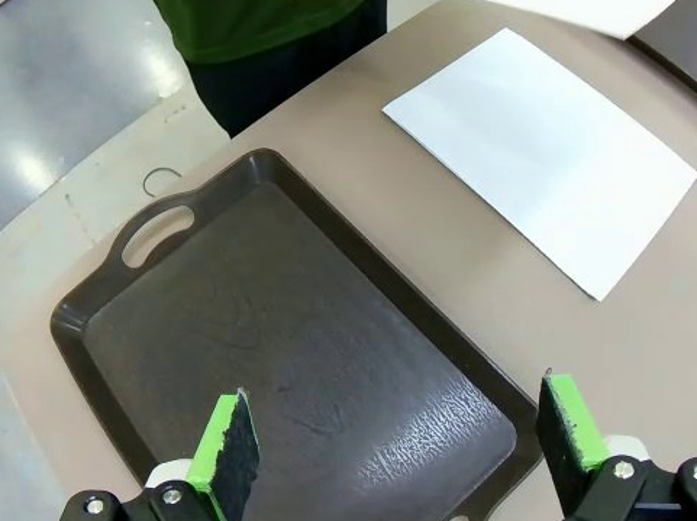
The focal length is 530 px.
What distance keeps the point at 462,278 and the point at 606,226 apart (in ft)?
0.521

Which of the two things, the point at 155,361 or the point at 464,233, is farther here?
the point at 464,233

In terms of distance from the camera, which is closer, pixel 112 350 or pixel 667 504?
pixel 667 504

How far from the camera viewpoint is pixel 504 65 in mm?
565

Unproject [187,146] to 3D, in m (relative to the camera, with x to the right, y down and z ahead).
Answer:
(-0.522, -0.363, 1.613)

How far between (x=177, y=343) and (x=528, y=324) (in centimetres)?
31.6

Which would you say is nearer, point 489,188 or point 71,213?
point 489,188

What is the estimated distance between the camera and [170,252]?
0.495 m

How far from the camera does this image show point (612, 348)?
1.403ft

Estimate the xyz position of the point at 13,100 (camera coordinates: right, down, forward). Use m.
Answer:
(-1.402, -0.644, 1.799)

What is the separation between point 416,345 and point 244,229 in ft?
0.648

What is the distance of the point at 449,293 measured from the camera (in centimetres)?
46.4

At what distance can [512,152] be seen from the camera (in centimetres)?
51.5

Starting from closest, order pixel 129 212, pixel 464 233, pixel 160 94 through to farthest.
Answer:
pixel 464 233, pixel 129 212, pixel 160 94

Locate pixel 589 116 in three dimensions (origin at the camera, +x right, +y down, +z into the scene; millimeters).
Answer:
(269, -160, 528)

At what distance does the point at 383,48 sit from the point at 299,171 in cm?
19.6

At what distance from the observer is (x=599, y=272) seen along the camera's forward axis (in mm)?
457

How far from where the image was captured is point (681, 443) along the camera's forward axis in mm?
384

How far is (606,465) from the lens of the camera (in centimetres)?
9.7

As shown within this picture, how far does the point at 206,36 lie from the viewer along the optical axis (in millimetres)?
619

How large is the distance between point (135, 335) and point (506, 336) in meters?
0.340

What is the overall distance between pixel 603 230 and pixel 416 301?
205 mm

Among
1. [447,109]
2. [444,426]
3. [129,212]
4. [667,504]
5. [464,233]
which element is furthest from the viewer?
[129,212]
